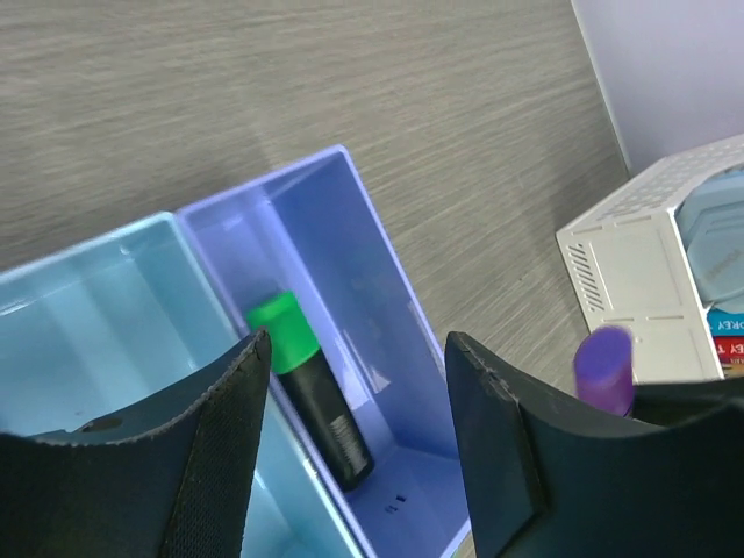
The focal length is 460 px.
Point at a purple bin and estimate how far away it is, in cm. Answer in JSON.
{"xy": [300, 231], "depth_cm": 23.0}
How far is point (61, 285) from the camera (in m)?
0.175
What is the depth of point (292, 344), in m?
0.217
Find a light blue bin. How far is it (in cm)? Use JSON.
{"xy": [114, 316], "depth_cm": 18.9}
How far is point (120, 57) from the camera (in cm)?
20.5
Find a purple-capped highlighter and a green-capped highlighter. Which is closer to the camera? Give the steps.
Purple-capped highlighter: at (602, 360), depth ≈ 14.9 cm
Green-capped highlighter: at (303, 371), depth ≈ 21.8 cm
Depths: 14.9 < 21.8
Closer to the camera: purple-capped highlighter
